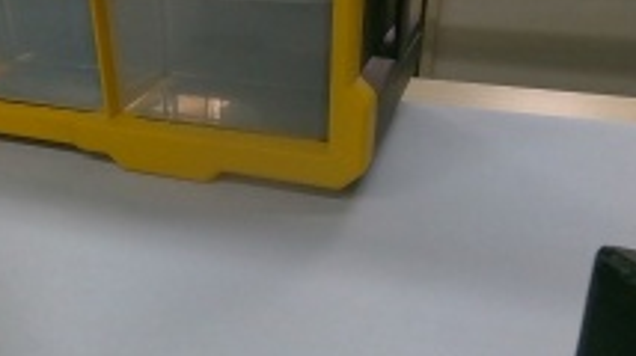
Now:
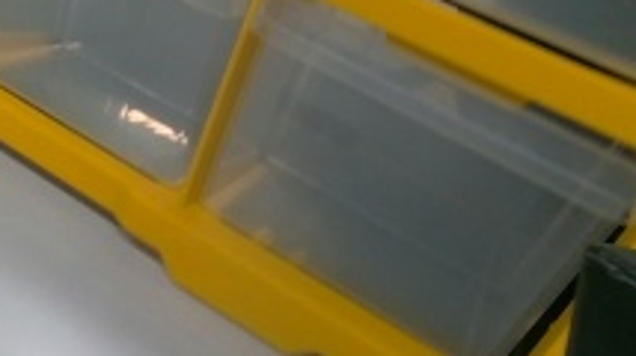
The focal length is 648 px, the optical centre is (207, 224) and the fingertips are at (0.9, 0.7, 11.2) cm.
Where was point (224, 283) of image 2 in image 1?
[153, 154]
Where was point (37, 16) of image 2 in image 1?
out of view
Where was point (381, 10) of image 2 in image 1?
out of view
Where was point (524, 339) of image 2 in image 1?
[331, 105]
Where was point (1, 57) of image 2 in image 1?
out of view
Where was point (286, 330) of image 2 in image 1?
[199, 166]
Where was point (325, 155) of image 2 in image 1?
[203, 56]
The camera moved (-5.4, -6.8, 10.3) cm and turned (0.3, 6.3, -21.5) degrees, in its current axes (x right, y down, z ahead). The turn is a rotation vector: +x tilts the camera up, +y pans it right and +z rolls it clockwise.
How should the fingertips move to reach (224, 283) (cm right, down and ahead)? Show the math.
Match in image 1: (153, 154)
Lens distortion: small
Corrected for the turn = (153, 154) rotated by (-0.3, -6.3, 21.5) degrees = (111, 128)
Disparity in y = 128 − 283 = -155 px
Pixels from centre = 128 − 224 = -96 px
Depth = (focal length × move down − pixels from centre × move ahead) / disparity = (648 × (-6.8) − (-96) × 10.3) / (-155) = (-4406.4 − (-988.8)) / (-155) = -3417.6 / (-155) = 22.0 cm
Right of the camera = (x − centre x) × depth / focal length = (224 − 207) × 22.0 / 648 = 0.6 cm
Down from the camera = (y − centre y) × depth / focal length = (283 − 224) × 22.0 / 648 = 2.0 cm
Offset = (right, down, depth) − fingertips = (0.6, 2.0, 22.0) − (0.9, 0.7, 11.2) = (-0.3, 1.3, 10.8) cm
If I closed now, would that point be between the fingertips? no
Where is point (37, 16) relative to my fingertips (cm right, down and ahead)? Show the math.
Match in image 1: out of view, so can't triangulate
Depth ≈ 24.2 cm
Right of the camera = (x − centre x) × depth / focal length = (37 − 207) × 24.2 / 648 = -6.3 cm
Down from the camera = (y − centre y) × depth / focal length = (16 − 224) × 24.2 / 648 = -7.8 cm
Offset = (right, down, depth) − fingertips = (-6.3, -7.8, 24.2) − (0.9, 0.7, 11.2) = (-7.2, -8.5, 13.0) cm
If I closed now, would that point be between the fingertips? no
